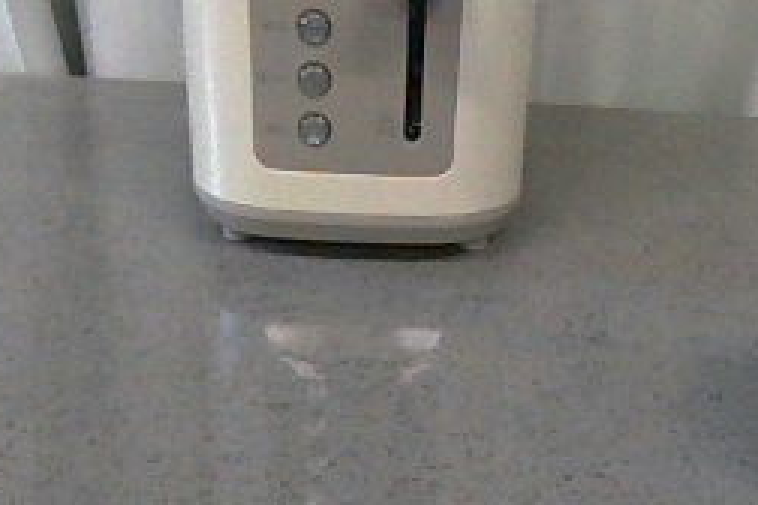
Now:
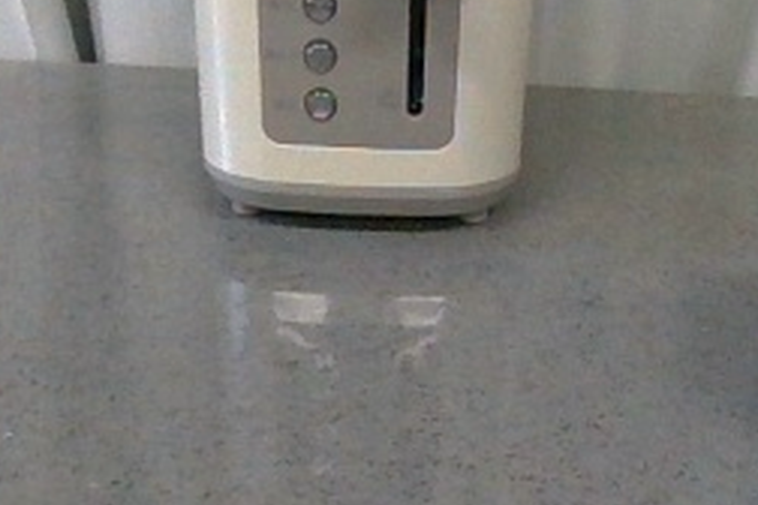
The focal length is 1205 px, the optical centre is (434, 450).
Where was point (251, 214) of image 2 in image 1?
[241, 241]
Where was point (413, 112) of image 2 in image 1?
[411, 138]
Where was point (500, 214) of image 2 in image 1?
[500, 242]
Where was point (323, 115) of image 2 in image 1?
[317, 141]
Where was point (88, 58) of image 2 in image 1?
[78, 72]
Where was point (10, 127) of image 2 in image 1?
out of view
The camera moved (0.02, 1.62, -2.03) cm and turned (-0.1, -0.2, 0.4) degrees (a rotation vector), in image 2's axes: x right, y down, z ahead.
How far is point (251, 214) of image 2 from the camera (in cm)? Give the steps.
Match in image 1: (241, 241)
Lens distortion: small
Corrected for the turn = (241, 241) rotated by (0.1, 0.2, -0.4) degrees = (244, 240)
Parallax in y = 240 − 214 = 26 px
Pixels from centre = 240 − 450 = -210 px
Depth = (focal length × move down − pixels from centre × move ahead) ÷ parallax = (1205 × 1.62 − (-210) × (-2.03)) ÷ 26 = (1952.1 − 426.3) ÷ 26 = 1525.8 ÷ 26 = 58.7 cm
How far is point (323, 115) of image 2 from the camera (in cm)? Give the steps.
Match in image 1: (317, 141)
Lens distortion: small
Corrected for the turn = (317, 141) rotated by (0.1, 0.2, -0.4) degrees = (319, 140)
Parallax in y = 140 − 115 = 25 px
Pixels from centre = 140 − 450 = -310 px
Depth = (focal length × move down − pixels from centre × move ahead) ÷ parallax = (1205 × 1.62 − (-310) × (-2.03)) ÷ 25 = (1952.1 − 629.3) ÷ 25 = 1322.8 ÷ 25 = 52.9 cm
